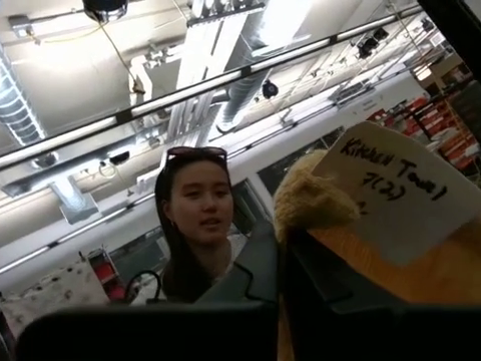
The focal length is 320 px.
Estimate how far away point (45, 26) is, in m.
2.16
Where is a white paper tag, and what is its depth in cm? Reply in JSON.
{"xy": [400, 201], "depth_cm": 10.6}
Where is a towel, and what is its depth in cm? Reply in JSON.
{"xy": [307, 205], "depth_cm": 9.6}
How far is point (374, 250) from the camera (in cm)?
11.6
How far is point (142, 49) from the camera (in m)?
2.81
